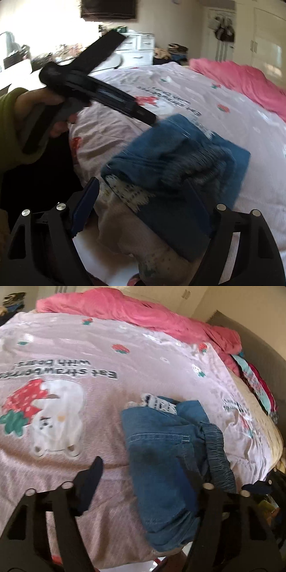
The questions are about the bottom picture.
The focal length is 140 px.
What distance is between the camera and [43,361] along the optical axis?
0.202 metres

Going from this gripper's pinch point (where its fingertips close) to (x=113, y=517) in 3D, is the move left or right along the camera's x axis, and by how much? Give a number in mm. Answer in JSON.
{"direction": "left", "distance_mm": 26}

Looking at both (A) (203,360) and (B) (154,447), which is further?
(A) (203,360)

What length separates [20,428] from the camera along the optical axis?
0.417 feet

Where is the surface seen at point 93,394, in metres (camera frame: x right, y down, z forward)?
(-0.082, -0.058, 0.213)

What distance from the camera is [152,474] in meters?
0.138

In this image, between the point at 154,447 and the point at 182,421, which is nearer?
the point at 154,447

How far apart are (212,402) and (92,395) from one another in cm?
33.5

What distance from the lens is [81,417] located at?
0.177 m

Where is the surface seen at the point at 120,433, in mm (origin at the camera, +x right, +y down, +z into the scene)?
(-31, 6, 189)

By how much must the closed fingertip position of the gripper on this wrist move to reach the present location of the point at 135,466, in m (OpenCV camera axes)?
(-0.002, 0.009, 0.013)

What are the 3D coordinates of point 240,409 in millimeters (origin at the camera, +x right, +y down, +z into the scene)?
(391, -76, 440)

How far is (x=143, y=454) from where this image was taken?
0.146 meters

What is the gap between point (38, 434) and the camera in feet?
0.450

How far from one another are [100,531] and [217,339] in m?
1.349

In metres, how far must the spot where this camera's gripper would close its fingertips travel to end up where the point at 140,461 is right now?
0.013

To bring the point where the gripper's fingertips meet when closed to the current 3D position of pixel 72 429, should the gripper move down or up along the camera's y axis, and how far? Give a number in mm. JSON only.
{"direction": "up", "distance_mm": 31}

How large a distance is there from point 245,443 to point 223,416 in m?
0.107

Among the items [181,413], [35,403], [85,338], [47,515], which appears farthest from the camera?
[85,338]

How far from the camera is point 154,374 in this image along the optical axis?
12.49 inches

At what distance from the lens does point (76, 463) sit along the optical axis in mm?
142

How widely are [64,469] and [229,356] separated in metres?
1.342

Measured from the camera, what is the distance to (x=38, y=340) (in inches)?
8.93

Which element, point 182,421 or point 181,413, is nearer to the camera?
point 182,421

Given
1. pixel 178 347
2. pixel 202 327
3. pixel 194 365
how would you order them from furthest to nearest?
pixel 202 327
pixel 178 347
pixel 194 365

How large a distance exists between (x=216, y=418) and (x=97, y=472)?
1.094 feet

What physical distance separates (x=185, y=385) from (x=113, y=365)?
7.92 inches
